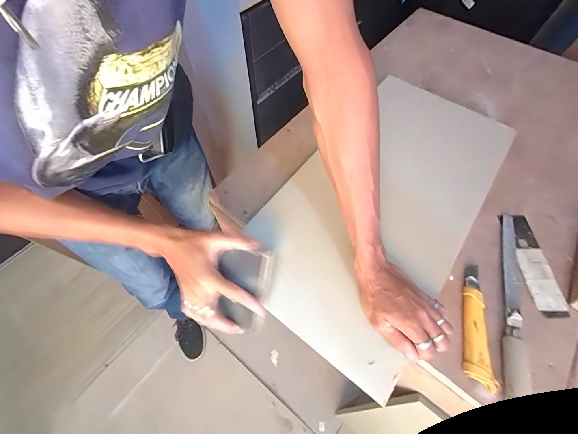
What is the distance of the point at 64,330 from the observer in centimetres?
103.7

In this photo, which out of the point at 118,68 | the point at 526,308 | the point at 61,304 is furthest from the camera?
the point at 61,304

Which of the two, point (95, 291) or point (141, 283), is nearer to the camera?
point (141, 283)

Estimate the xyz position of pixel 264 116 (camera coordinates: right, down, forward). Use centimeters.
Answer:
(-11.3, -47.0, 120.2)

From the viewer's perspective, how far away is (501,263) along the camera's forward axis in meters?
0.44

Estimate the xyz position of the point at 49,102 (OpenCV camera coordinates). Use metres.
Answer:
(-0.164, -0.078, 0.176)

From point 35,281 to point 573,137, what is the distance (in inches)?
80.39

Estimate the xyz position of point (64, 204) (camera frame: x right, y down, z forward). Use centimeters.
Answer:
(-27.2, -1.5, 31.1)

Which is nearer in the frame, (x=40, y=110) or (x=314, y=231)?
(x=40, y=110)

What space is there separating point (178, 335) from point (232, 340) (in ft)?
0.70

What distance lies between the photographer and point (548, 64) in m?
0.81

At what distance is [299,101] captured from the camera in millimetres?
1155

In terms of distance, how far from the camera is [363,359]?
344 millimetres

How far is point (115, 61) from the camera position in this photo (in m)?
0.19

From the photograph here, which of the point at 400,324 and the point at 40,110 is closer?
the point at 40,110

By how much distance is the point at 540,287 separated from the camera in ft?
1.36

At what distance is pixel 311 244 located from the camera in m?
0.42

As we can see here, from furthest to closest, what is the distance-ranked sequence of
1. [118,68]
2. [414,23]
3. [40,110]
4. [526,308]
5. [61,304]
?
[61,304] > [414,23] > [526,308] > [118,68] > [40,110]

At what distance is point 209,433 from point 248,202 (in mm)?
918

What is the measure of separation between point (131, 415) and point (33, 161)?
112.6 centimetres

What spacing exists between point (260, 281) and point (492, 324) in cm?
35.4

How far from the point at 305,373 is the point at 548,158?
39.98 inches

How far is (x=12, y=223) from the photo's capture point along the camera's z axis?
0.960 feet
